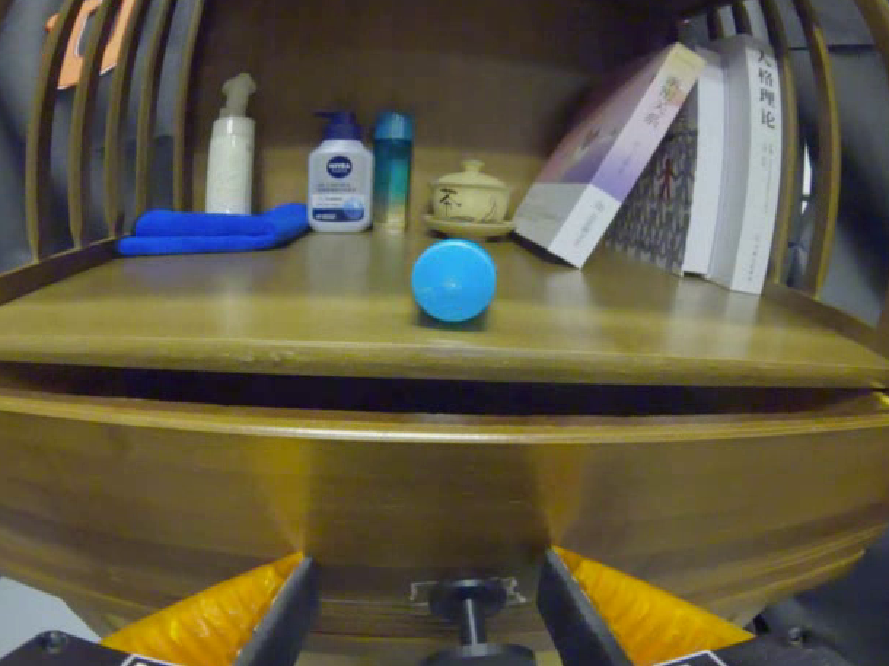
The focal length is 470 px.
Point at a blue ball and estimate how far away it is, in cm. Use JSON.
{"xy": [453, 280], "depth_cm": 16.1}
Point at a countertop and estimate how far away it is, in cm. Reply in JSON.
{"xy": [299, 333], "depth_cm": 15.5}
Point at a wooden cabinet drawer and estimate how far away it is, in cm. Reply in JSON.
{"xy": [416, 500], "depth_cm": 12.7}
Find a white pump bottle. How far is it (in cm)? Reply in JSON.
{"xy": [230, 147], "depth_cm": 36.0}
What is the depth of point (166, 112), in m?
0.331
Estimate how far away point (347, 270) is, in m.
0.255
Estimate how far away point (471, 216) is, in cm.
38.0
